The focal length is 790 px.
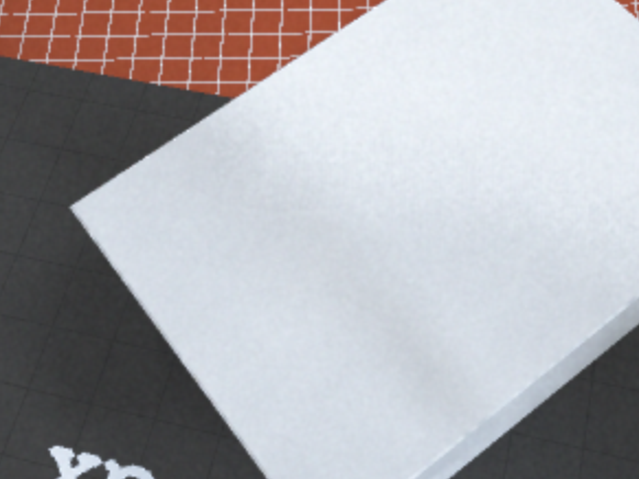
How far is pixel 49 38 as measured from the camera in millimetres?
351

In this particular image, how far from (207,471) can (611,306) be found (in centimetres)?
14.6

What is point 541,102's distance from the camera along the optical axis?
217 millimetres

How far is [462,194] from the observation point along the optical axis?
206 mm

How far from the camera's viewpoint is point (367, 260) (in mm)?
199

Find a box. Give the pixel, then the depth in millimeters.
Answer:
(431,225), 202 millimeters

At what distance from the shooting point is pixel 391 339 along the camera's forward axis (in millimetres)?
190

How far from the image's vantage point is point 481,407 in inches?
7.14

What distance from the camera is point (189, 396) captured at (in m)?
0.277

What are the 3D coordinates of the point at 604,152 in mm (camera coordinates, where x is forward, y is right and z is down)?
(209, 75, -22)

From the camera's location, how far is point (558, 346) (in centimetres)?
18.7

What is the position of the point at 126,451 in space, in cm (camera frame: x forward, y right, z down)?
(26.9, -6.7, 7.3)
